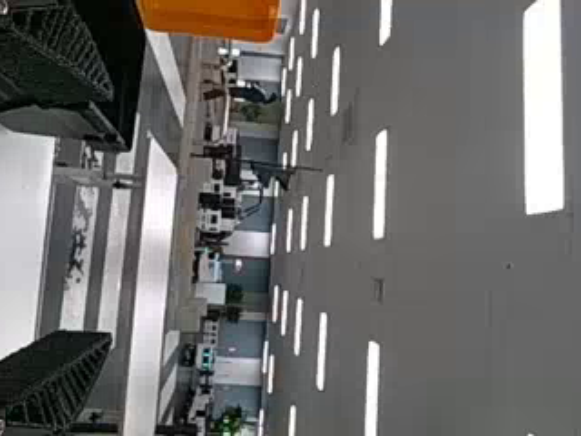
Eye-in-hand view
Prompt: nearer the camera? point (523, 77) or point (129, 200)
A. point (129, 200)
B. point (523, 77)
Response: B. point (523, 77)

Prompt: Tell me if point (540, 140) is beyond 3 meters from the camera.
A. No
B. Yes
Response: A. No

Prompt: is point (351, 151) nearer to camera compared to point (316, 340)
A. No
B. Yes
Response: B. Yes

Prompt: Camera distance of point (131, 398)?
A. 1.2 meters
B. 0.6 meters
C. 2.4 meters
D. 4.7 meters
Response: A. 1.2 meters

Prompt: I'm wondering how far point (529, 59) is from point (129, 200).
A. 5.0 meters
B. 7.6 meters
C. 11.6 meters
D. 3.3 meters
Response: D. 3.3 meters

